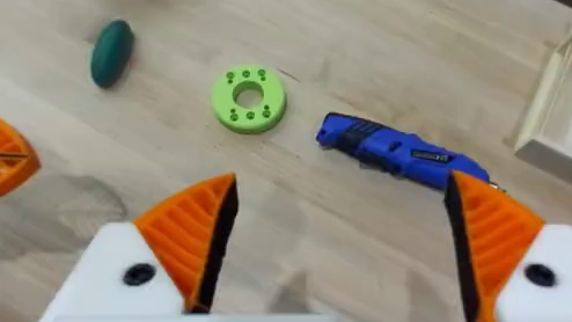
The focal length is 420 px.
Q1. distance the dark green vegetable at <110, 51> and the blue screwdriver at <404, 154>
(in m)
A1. It comes to 0.372 m.

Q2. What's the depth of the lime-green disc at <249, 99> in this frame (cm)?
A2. Depth: 53.0 cm.

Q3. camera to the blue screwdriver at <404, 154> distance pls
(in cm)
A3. It's 47.9 cm away.

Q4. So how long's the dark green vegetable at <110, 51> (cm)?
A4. Somewhere around 8.9 cm.

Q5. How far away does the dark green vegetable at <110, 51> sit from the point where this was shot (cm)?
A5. It's about 51.1 cm away.

